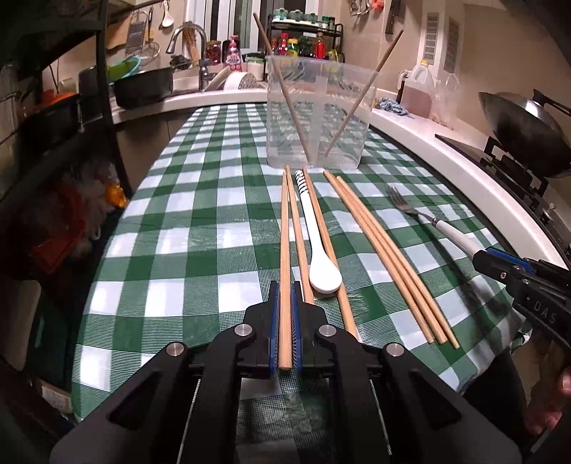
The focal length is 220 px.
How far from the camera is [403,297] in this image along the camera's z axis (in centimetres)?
15.1

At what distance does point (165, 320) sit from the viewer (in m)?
0.125

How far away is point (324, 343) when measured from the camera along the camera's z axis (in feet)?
0.237

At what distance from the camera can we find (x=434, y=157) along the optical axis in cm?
31.7

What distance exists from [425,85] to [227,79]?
776 mm

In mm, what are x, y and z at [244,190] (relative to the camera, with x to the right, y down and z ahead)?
(-47, -48, 245)

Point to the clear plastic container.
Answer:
[319, 114]

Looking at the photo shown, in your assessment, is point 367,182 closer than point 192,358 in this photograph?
No

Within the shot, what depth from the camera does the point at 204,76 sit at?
821 millimetres

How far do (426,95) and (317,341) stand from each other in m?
0.942

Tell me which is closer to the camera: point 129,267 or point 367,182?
point 129,267

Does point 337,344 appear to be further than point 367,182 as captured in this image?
No

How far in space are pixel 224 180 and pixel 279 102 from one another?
119mm

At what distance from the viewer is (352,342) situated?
0.069 metres

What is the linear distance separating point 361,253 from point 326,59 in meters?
1.165

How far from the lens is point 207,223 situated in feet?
0.656

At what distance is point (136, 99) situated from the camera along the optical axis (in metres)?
0.465

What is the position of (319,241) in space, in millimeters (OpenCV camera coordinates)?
(28, 7, 184)

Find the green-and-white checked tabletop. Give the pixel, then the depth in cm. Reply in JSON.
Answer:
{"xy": [200, 228], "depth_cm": 19.4}
